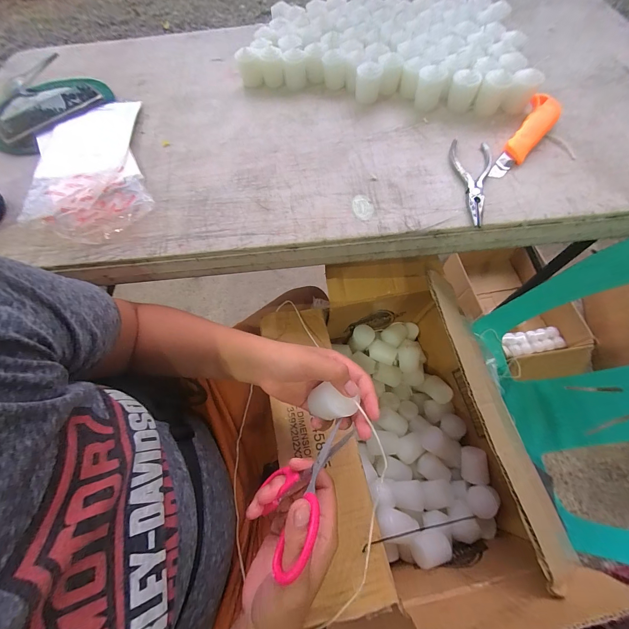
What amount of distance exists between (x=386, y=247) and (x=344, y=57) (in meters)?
0.342

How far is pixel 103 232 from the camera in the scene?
1.150 feet

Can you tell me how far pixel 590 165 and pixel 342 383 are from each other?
452 mm

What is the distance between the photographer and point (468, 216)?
0.350 m

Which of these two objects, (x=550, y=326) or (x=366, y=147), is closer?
(x=366, y=147)

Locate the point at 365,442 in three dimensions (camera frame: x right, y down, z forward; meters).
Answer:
(0.087, 0.222, 0.492)

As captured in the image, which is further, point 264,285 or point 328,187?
point 264,285

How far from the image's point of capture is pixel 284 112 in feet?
1.470

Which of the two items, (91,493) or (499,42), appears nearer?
(91,493)

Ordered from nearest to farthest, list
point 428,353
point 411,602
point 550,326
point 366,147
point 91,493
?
point 91,493
point 411,602
point 366,147
point 428,353
point 550,326

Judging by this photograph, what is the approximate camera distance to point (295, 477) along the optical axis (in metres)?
0.245

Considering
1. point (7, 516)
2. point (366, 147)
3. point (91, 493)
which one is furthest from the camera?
point (366, 147)

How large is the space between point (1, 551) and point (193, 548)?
181 mm

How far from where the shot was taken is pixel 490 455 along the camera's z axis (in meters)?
0.429

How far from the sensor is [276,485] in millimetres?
247

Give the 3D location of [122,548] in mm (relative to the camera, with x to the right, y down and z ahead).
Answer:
(-136, 165, 201)

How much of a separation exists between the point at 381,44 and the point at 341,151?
220 millimetres

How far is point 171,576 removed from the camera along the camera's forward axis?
237 millimetres

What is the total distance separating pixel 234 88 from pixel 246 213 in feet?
0.952

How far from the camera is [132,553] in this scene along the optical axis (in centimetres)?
20.5

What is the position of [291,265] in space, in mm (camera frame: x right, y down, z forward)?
(-30, -65, 374)

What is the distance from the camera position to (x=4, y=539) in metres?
0.150

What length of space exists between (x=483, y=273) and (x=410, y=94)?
0.897 m
